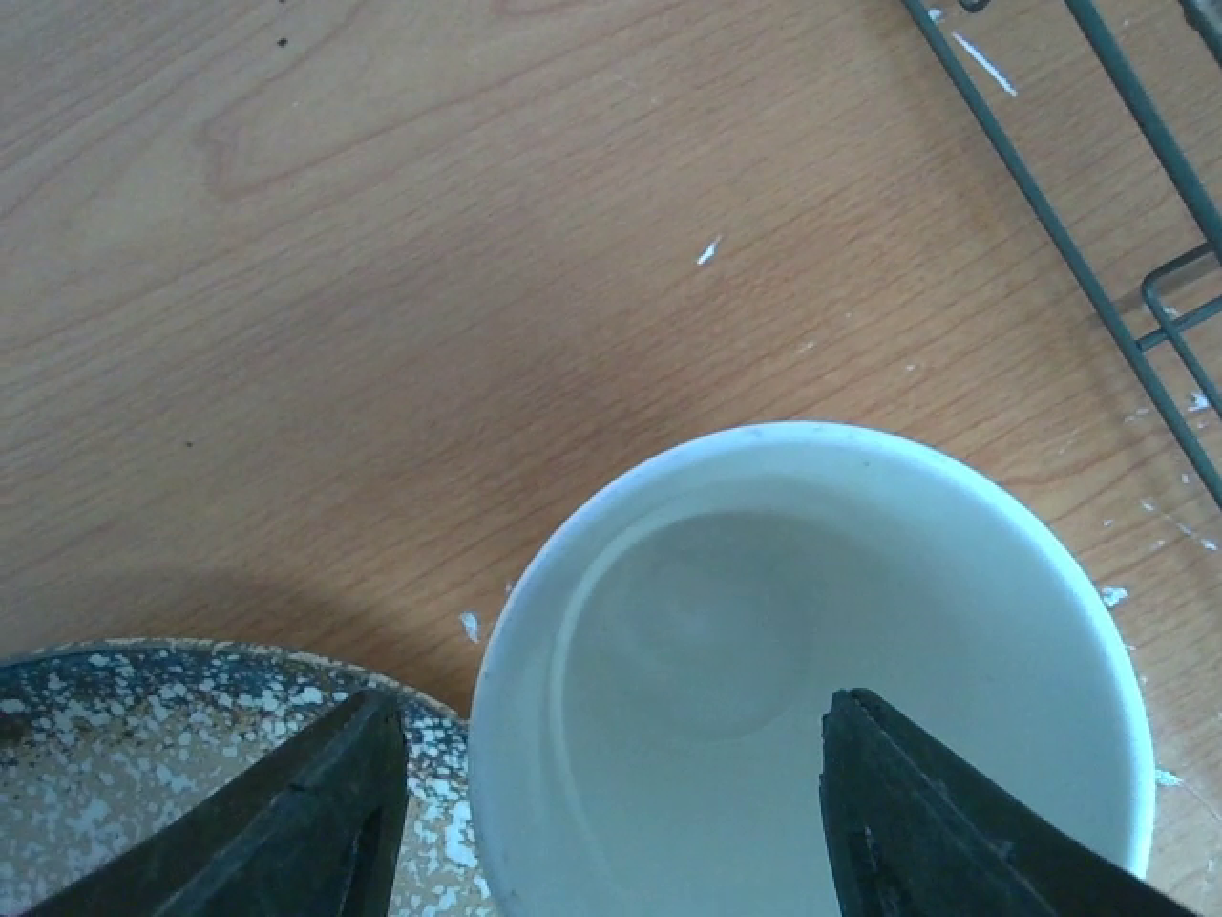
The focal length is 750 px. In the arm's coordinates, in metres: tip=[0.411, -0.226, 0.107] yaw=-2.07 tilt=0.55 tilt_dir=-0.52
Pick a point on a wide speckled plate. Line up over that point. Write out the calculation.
Wide speckled plate: pixel (121, 730)
Where the gripper would land: (612, 651)
Error right in the image ~ -0.116 m
Error up in the image ~ -0.019 m
Image right, in the arm's axes = (cos(yaw), sin(yaw)) = (cos(-2.07), sin(-2.07)) = (-0.479, -0.878)
Image up, in the arm's axes = (-sin(yaw), cos(yaw)) = (0.878, -0.479)
Move = error right * image right + error up * image up = -0.116 * (-0.479, -0.878) + (-0.019) * (0.878, -0.479) = (0.039, 0.111) m
Target = tip + move = (0.411, -0.226) + (0.039, 0.111) = (0.450, -0.115) m
Length of the move = sqrt(0.039**2 + 0.111**2) = 0.118 m
Lined up before the move (within 0.02 m)? 0.118 >= 0.02, so no
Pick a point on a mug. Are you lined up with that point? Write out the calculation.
Mug: pixel (766, 568)
Where the gripper would land: (612, 651)
Error right in the image ~ 0.037 m
Error up in the image ~ 0.019 m
Image right, in the arm's axes = (cos(yaw), sin(yaw)) = (cos(-2.07), sin(-2.07)) = (-0.479, -0.878)
Image up, in the arm's axes = (-sin(yaw), cos(yaw)) = (0.878, -0.479)
Move = error right * image right + error up * image up = 0.037 * (-0.479, -0.878) + 0.019 * (0.878, -0.479) = (-0.001, -0.042) m
Target = tip + move = (0.411, -0.226) + (-0.001, -0.042) = (0.410, -0.268) m
Length of the move = sqrt((-0.001)**2 + (-0.042)**2) = 0.042 m
Lined up (within 0.02 m)? 0.042 >= 0.02, so no
